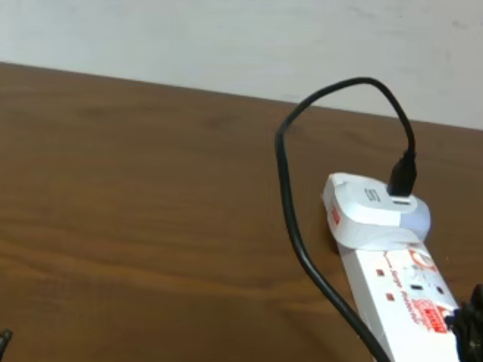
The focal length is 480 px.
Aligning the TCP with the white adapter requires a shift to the right.
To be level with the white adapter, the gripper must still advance 215 millimeters.
